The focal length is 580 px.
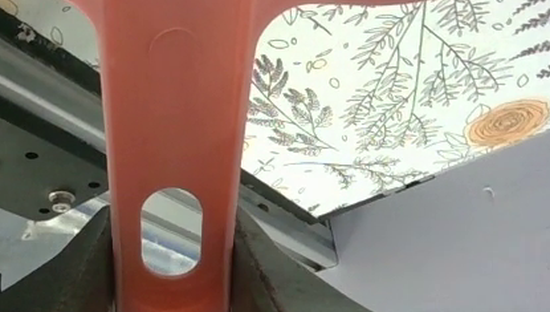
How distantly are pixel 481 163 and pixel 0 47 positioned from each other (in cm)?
32.9

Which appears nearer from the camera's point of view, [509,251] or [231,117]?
[231,117]

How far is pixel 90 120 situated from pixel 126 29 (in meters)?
0.18

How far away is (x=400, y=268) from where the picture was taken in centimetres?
42.8

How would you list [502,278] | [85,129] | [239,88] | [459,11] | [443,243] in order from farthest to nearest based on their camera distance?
[443,243] → [502,278] → [85,129] → [459,11] → [239,88]

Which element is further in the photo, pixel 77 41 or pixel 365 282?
pixel 365 282

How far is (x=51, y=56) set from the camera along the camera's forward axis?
0.752 ft

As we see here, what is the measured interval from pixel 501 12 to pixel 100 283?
20.8 cm

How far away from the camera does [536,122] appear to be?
12.72 inches

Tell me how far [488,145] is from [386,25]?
0.417 ft

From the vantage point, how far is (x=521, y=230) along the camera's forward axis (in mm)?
396

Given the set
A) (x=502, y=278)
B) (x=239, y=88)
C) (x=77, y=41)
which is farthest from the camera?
(x=502, y=278)

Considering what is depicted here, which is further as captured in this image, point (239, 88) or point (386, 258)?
point (386, 258)

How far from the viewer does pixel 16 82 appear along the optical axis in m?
0.23

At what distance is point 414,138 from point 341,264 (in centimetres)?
16.5

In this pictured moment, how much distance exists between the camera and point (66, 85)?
0.24 meters

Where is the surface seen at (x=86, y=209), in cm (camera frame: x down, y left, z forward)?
(3.1, 11.0, 32.3)

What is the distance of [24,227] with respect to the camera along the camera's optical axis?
1.093 feet

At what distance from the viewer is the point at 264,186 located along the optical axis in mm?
344

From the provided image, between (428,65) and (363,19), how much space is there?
48 millimetres

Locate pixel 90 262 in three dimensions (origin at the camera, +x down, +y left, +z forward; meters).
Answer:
(0.018, 0.032, 0.095)

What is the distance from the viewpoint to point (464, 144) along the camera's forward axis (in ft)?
1.09

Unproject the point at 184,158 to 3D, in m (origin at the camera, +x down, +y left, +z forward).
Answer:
(0.001, 0.018, 0.110)
